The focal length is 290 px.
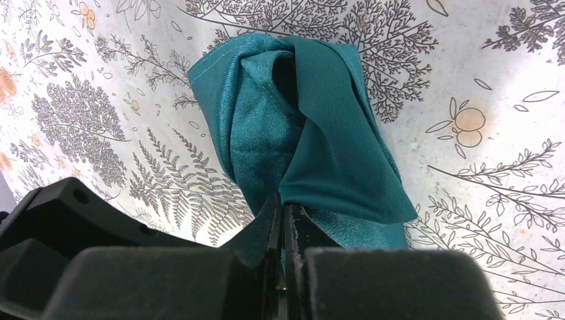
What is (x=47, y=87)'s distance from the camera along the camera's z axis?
267mm

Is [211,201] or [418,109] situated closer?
[418,109]

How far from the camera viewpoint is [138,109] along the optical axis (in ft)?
0.699

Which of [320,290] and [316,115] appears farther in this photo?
[316,115]

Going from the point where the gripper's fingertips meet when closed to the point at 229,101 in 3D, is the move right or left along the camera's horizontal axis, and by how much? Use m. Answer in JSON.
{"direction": "left", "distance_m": 0.026}

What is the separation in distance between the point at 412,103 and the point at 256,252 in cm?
9.1

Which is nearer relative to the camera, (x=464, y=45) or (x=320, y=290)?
(x=320, y=290)

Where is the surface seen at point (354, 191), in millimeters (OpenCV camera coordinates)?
(30, 12, 128)

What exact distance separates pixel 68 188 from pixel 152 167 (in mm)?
117

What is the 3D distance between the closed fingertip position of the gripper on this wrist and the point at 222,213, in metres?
0.081

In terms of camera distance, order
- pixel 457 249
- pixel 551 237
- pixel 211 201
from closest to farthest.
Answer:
pixel 551 237 → pixel 457 249 → pixel 211 201

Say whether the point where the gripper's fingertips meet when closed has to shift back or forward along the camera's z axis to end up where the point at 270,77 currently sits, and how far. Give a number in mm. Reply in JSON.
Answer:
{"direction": "back", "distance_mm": 19}

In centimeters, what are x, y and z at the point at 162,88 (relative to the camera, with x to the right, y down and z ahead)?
(-8.2, -5.0, 19.2)

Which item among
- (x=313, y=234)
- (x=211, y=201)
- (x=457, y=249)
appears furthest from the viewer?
(x=211, y=201)

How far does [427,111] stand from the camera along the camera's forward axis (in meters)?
0.120

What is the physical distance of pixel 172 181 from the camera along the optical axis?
0.228m

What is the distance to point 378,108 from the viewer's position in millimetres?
129

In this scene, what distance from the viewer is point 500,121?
0.109 m

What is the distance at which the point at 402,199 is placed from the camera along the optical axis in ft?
0.394

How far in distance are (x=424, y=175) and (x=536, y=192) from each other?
41mm

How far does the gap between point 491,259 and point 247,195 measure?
0.411ft

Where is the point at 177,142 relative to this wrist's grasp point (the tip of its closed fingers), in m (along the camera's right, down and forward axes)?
(-0.076, -0.033, 0.057)

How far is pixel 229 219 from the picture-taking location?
0.213 m

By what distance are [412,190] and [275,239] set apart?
0.268 ft

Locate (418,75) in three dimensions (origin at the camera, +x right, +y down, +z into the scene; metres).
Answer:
(0.054, -0.036, 0.116)

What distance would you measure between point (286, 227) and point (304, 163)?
4.5cm

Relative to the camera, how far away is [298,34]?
13.4 centimetres
